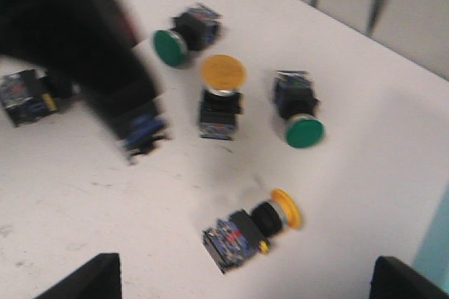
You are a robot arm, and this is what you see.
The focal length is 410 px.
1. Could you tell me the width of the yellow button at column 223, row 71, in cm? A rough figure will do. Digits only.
4
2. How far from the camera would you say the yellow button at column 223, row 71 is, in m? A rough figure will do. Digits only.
0.35
